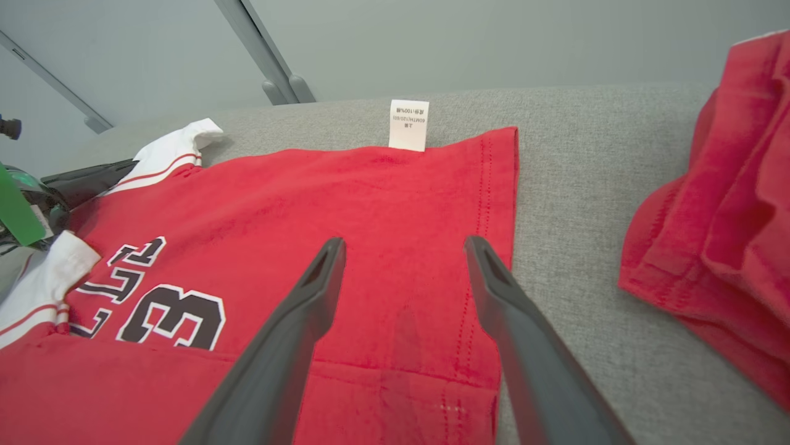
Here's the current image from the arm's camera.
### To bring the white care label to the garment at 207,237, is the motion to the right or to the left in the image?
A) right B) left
B

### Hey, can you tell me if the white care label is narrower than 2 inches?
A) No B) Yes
B

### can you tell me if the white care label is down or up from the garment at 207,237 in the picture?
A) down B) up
B

